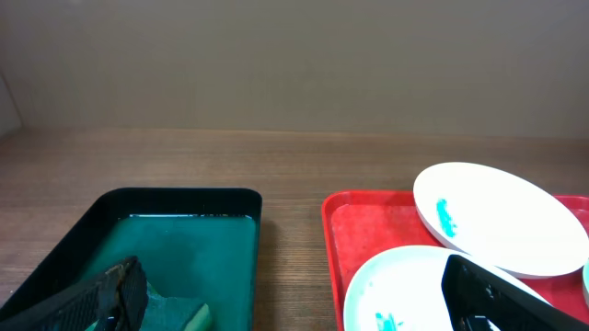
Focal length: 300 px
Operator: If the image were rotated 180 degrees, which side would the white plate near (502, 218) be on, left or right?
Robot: Left
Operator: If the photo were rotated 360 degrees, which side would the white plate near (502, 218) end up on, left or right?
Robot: Right
